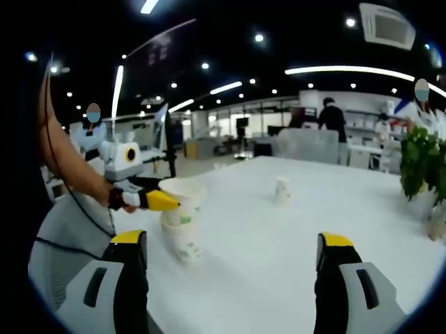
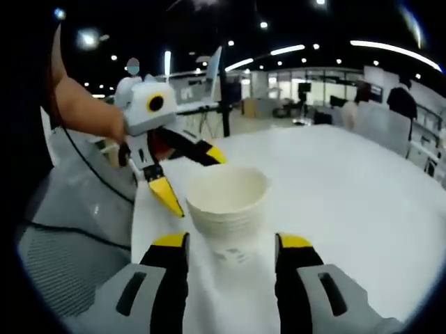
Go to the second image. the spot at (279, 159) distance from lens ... 1.4 ft
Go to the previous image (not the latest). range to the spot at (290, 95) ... 15.9 ft
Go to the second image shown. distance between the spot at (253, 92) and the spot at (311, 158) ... 19.8 ft
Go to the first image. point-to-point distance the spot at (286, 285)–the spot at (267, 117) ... 20.2 ft
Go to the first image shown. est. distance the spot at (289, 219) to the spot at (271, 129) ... 17.4 ft
